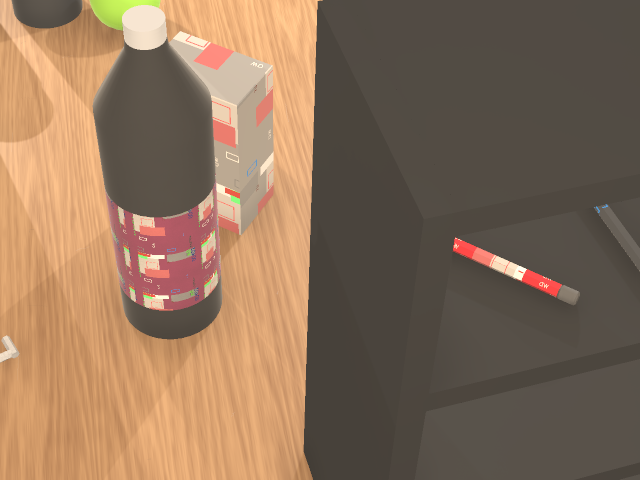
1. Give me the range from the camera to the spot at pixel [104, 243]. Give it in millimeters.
about 1104 mm
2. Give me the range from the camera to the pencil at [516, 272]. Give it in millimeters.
about 687 mm
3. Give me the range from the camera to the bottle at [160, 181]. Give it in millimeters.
about 889 mm
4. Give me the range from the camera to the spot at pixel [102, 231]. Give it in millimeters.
about 1114 mm
